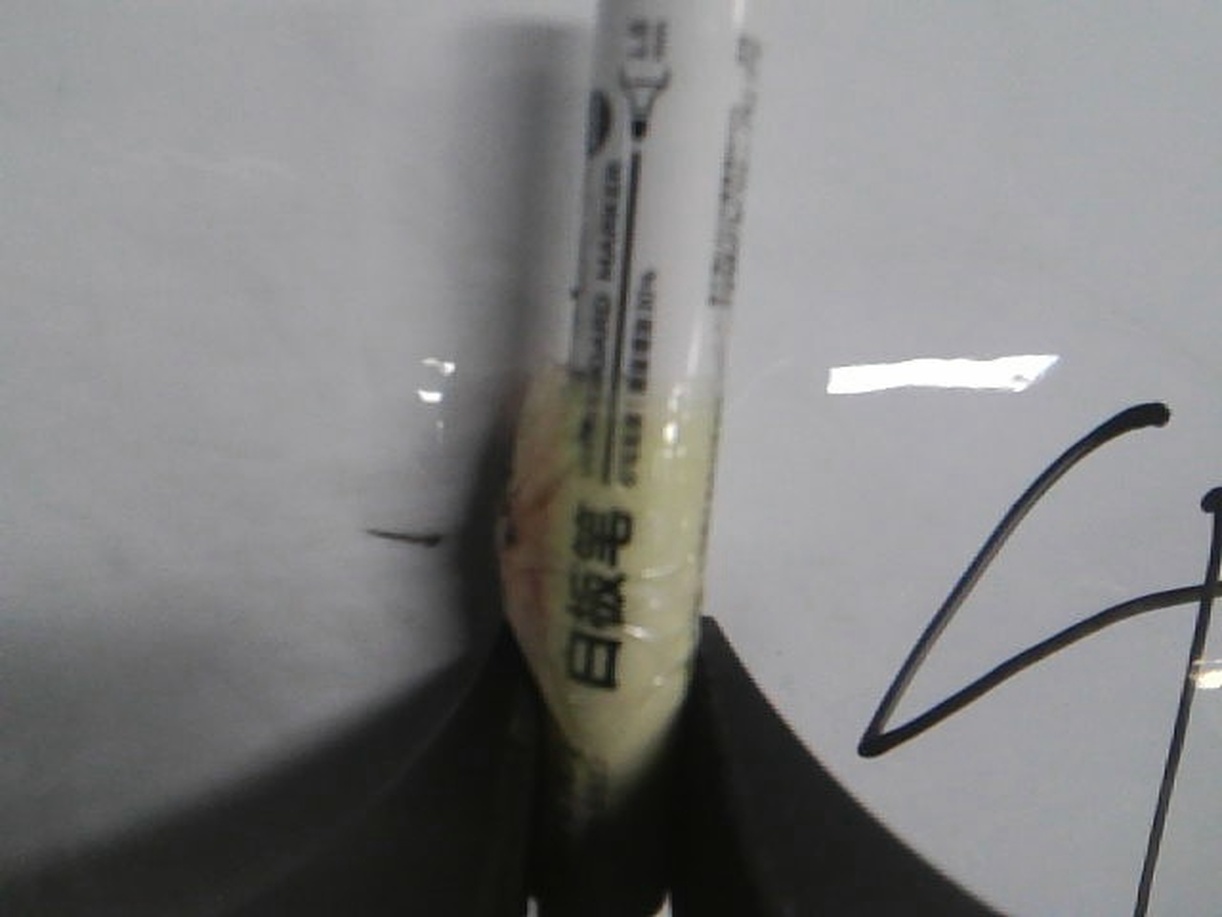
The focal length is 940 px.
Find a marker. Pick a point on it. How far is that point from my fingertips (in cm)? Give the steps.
Where the fingertips would meet: at (608, 688), depth ≈ 11.6 cm
Marker: at (604, 533), depth ≈ 9.6 cm
Ahead = object depth - fingertip depth = 9.6 - 11.6 = -2.0 cm
Right of the fingertips ≈ 0.0 cm
Down from the fingertips ≈ -2.1 cm
Total distance = √(ahead² + right² + down²) = √((-2.0)² + 0.0² + (-2.1)²) = 2.9 cm
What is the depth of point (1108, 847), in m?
0.172
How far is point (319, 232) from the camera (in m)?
0.104
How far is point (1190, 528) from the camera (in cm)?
16.2
